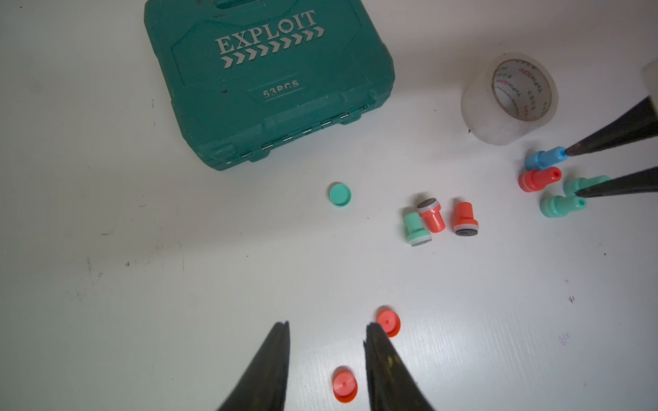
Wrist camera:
- Looking through the wrist camera, on which side of the gripper would you find the tape roll: right or left?
1: left
2: right
- 2
- From the camera, which is not to the right of the other, the orange cap at (387,317) or the tape roll?
1: the tape roll
2: the orange cap
- 2
- Taking image rows numbered from the top, is the row of the orange cap at (387,317) minus the row of the tape roll positive or negative?
1: negative
2: positive
- 2
- If this image were a map with north pointing down, which of the tape roll or the orange cap at (387,317) would lie further north?
1: the tape roll
2: the orange cap
- 2
